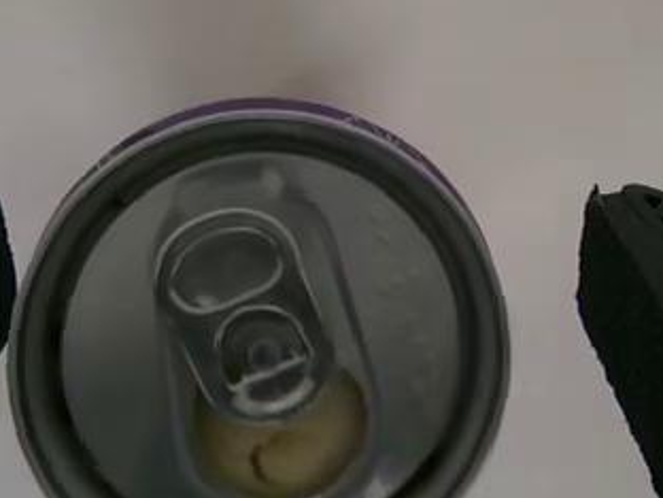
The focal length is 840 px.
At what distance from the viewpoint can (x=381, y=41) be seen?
0.776 feet

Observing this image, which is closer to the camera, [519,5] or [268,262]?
[268,262]

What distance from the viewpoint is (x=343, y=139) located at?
9.0 centimetres

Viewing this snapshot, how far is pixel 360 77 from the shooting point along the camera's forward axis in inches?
9.35

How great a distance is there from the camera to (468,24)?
0.779ft

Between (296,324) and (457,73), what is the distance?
0.535 ft

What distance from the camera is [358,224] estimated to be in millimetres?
92

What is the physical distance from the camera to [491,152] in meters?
0.243

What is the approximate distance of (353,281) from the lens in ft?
0.305

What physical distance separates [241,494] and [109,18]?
0.171m

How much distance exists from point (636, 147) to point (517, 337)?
0.067m

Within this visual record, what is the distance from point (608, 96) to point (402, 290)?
0.175m

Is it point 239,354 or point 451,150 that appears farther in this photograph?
point 451,150

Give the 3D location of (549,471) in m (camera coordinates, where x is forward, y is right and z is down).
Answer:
(0.258, 0.066, 0.066)

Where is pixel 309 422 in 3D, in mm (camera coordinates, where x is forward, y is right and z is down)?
(95, -2, 19)

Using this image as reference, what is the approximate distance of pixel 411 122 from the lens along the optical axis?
24.0cm

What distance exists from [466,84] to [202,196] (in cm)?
16.4

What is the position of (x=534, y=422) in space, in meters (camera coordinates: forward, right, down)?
(0.256, 0.061, 0.051)

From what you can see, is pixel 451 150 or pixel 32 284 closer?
pixel 32 284

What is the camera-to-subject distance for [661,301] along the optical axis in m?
0.088

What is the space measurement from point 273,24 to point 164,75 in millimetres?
34
